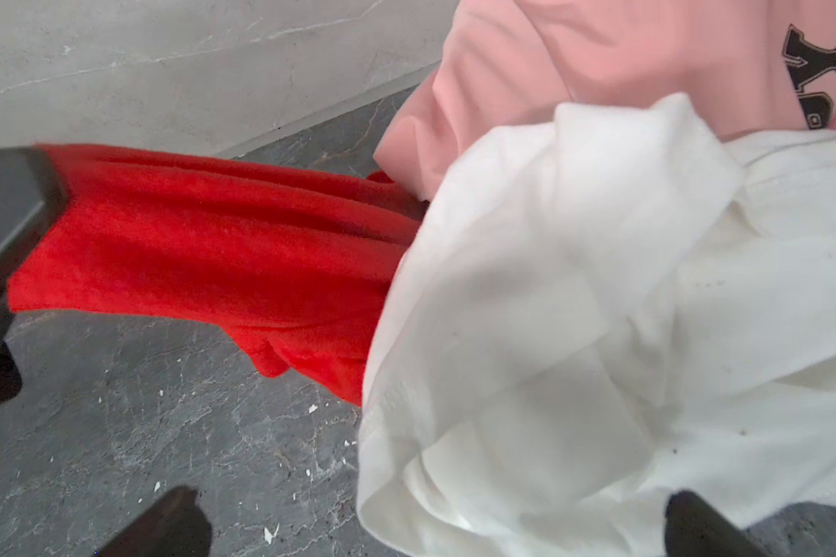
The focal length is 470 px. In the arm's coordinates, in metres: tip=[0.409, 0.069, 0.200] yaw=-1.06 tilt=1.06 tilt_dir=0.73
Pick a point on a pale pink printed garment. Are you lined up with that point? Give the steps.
Pale pink printed garment: pixel (663, 3)
Spot straight below the gripper: (561, 532)
Gap right in the image ≈ 0.090 m
Gap up in the image ≈ 0.183 m
Image right, in the arm's axes = (cos(yaw), sin(yaw)) = (cos(-1.06), sin(-1.06)) = (0.489, -0.872)
Image up, in the arm's axes = (-sin(yaw), cos(yaw)) = (0.872, 0.489)
Move = gap right × image right + gap up × image up = 0.090 × (0.489, -0.872) + 0.183 × (0.872, 0.489) = (0.204, 0.011) m
Target = tip + move = (0.409, 0.069) + (0.204, 0.011) = (0.613, 0.080) m
Length of the move = √(0.204² + 0.011²) = 0.204 m
Lined up (within 0.02 m)? 0.204 ≥ 0.02, so no
